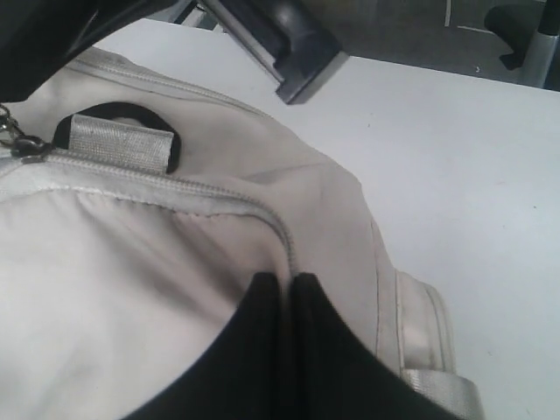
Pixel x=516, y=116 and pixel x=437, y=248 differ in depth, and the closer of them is pixel x=437, y=248.
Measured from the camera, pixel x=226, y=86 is 49.6 cm away.
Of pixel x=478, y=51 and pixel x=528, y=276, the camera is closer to pixel x=528, y=276.
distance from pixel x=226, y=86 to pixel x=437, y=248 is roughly 28.9 cm
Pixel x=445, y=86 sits 50.1 cm from the camera.
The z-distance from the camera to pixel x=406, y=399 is 6.4 cm.
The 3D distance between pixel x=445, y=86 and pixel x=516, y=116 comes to 8.2 cm.
